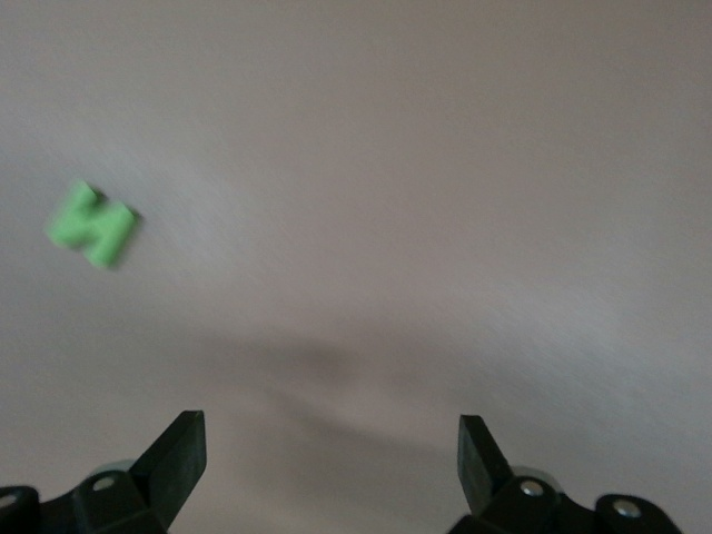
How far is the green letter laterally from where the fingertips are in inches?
left by 4.6
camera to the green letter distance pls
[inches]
8.0
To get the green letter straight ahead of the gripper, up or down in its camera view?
up
